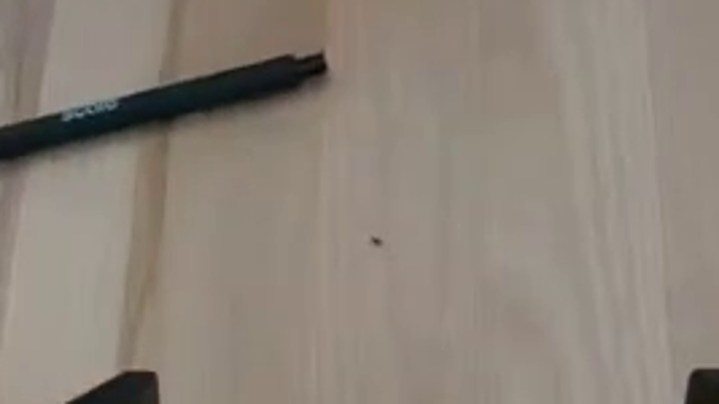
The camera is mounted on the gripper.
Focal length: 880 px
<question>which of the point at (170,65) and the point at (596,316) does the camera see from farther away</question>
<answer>I think the point at (170,65).</answer>
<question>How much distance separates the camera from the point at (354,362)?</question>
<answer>Maybe 23.1 centimeters.</answer>
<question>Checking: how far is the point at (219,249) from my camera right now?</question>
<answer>24.9 centimeters.</answer>
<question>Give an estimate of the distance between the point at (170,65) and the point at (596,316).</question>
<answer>~14.9 centimeters</answer>
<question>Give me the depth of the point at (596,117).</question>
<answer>I'd say 24.6 centimeters.</answer>
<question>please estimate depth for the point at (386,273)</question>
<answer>Around 23.9 centimeters.</answer>
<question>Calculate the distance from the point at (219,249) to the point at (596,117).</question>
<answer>Around 11.2 centimeters, point to point.</answer>
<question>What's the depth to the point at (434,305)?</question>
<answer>It's 23.3 centimeters away.</answer>
